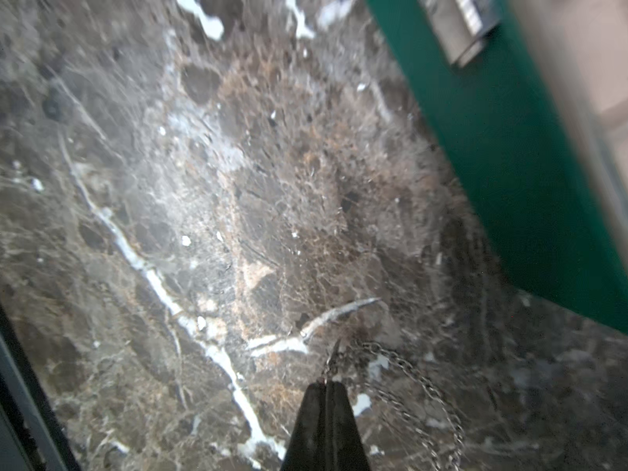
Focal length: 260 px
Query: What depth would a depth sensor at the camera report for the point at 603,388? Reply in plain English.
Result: I'd estimate 139 millimeters.
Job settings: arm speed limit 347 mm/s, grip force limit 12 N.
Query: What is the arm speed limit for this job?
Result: 347 mm/s
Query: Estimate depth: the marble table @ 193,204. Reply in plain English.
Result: That's 130 millimeters.
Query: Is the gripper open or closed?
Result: Closed, or very nearly so.
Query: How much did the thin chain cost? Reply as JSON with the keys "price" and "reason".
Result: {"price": null, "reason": "The photo does not show what the chain cost."}
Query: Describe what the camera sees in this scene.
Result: The view looks down on a brown marble-patterned surface with white veins. A green object with a metal fitting is at the upper right, and a thin chain lies near the dark gripper tips at the bottom. A dark edge shows at the lower left.
